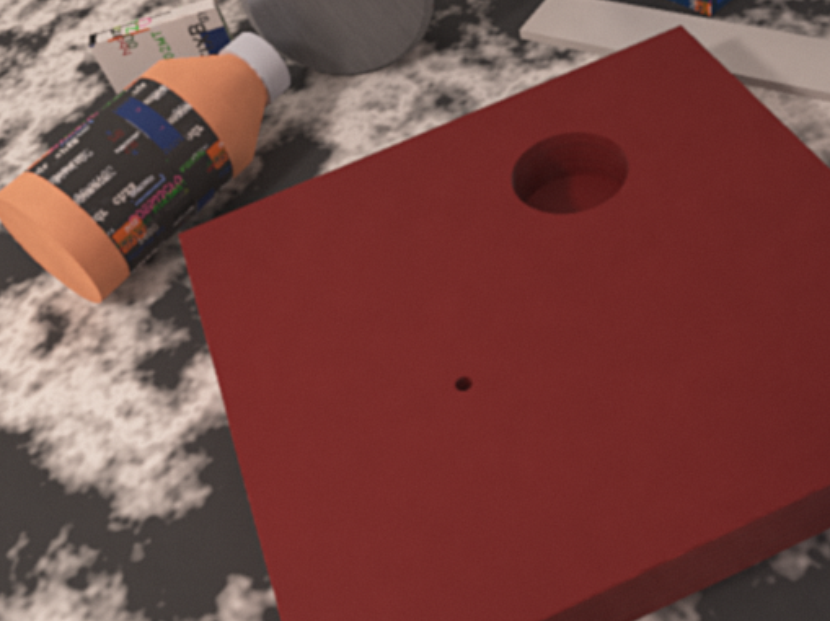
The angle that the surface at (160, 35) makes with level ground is 90°.
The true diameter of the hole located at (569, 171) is 42 mm.
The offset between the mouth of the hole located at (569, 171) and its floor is 22 mm.
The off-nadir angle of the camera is 42°.
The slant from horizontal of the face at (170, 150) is 58°.
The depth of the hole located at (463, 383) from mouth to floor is 6 mm.
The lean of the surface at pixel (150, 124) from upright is 58°.
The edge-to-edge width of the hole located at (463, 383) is 6 mm.
